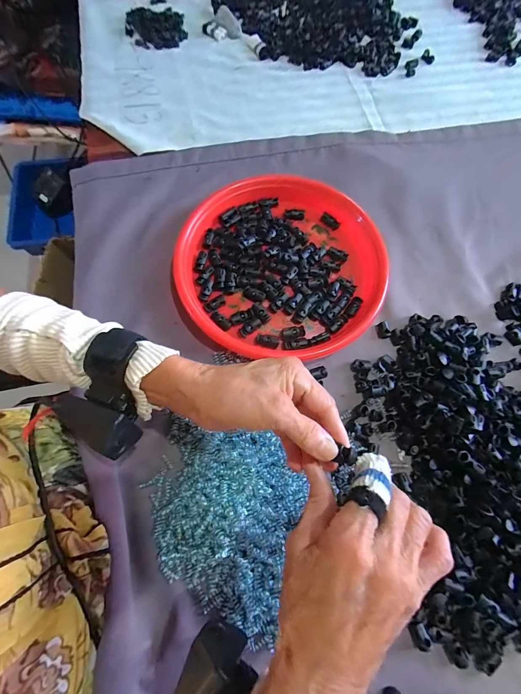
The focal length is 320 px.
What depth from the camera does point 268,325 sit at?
1.279 ft

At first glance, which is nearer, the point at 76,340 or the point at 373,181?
the point at 76,340

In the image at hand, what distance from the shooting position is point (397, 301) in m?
0.41

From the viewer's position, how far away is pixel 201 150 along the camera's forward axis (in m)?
0.48

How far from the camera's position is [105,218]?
1.437 feet

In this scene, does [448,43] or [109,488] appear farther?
[448,43]

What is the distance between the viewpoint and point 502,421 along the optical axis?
340 mm

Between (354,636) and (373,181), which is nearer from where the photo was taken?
(354,636)

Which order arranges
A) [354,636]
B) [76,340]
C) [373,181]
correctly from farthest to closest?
[373,181]
[76,340]
[354,636]

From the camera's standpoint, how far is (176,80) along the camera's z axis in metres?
0.54

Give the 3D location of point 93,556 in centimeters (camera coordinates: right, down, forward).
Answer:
(-13.7, 17.1, 26.3)

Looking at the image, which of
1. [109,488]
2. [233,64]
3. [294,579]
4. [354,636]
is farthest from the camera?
[233,64]

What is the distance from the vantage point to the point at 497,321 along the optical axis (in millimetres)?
405

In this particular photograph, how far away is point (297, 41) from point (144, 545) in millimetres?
774

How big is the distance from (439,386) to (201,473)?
0.27m

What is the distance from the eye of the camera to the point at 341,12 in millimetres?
559

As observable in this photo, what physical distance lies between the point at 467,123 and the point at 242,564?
2.288 ft

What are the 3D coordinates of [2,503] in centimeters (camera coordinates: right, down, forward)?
(-17.6, 10.7, 22.0)

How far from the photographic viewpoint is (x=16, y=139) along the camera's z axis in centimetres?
80.6

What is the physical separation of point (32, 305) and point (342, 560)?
0.29 metres

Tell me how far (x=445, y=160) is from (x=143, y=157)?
0.45 m

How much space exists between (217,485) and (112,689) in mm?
166

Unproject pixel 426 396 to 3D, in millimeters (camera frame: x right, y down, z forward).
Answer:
(180, 54, 349)
